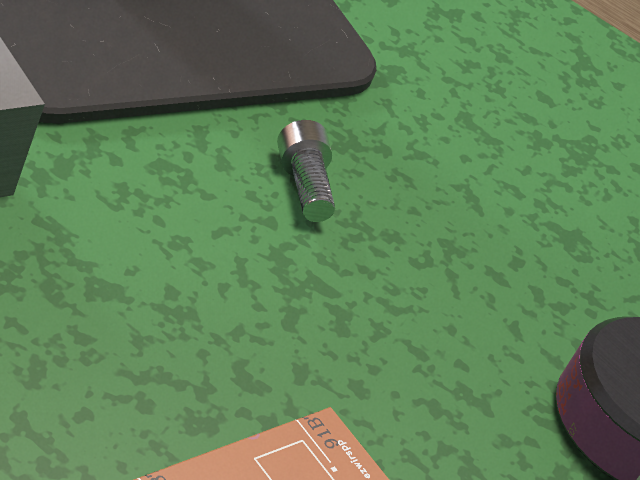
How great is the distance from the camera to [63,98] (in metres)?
0.922

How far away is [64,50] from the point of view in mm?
948

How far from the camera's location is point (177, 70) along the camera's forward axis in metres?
0.968

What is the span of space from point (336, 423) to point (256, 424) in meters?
0.079

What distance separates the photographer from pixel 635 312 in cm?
97.5

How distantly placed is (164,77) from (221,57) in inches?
1.59

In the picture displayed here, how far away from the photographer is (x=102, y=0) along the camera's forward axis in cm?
98.7

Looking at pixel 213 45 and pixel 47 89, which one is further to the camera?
pixel 213 45

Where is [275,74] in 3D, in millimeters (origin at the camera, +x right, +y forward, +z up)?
(-22, 994, 83)

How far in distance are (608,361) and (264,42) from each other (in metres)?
0.255

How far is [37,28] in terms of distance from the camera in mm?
953

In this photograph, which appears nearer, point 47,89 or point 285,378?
point 285,378

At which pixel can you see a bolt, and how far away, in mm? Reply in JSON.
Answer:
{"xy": [308, 166], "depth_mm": 936}

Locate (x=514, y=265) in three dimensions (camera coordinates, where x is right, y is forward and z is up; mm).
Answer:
(96, 968, -13)

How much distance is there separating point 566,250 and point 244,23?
0.663 ft

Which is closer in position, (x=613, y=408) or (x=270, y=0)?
(x=613, y=408)

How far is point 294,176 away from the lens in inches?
37.08

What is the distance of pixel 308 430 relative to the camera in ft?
2.465
